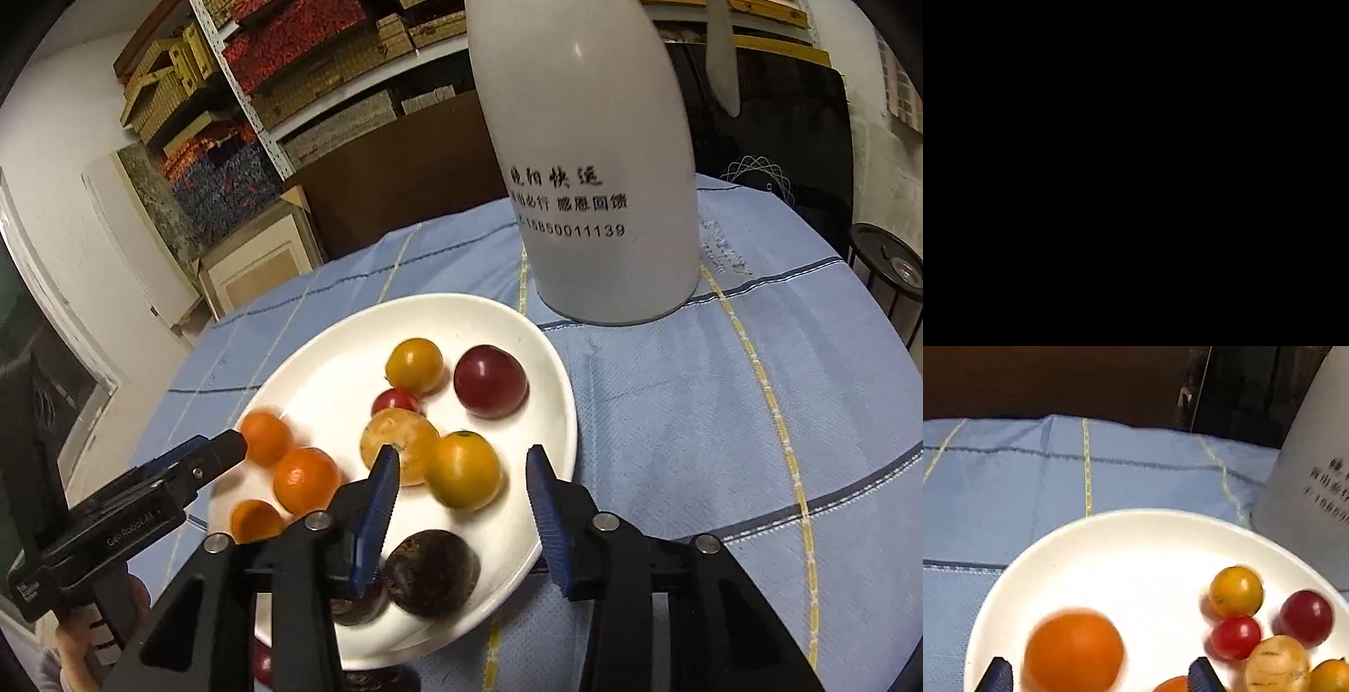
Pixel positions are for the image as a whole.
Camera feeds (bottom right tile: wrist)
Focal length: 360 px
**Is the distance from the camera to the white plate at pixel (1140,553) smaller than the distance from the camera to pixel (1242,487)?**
yes

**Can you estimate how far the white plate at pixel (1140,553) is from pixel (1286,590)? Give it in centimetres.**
~11.7 cm

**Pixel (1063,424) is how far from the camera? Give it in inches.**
~17.2 in

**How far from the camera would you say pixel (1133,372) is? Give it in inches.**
~37.5 in

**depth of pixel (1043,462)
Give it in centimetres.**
~35.7 cm

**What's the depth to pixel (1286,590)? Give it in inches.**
~10.1 in

